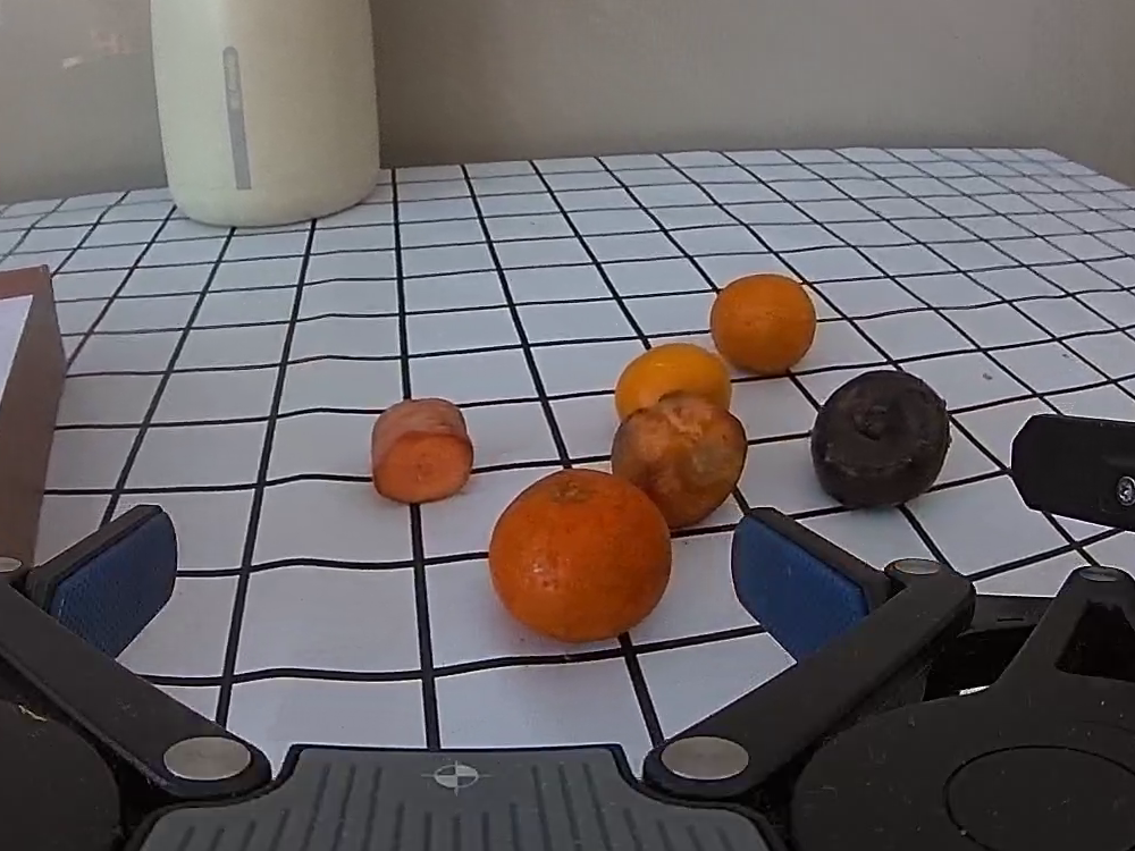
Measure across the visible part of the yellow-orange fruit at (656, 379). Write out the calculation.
Real size ≈ 3.6 cm
Edges: (616, 385), (728, 371)
Apparent size = √((728 - 616)² + (385 - 371)²) = 113 px
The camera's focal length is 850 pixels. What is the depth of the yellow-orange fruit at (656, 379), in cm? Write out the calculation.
Depth = focal length × real size / apparent size = 850 × 3.6 / 113 = 27.1 cm
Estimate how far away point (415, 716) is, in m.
0.17
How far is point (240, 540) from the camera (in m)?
0.23
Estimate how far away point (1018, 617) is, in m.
0.08
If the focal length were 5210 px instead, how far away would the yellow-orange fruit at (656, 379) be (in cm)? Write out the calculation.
Depth = focal length × real size / apparent size = 5210 × 3.6 / 113 = 166.0 cm
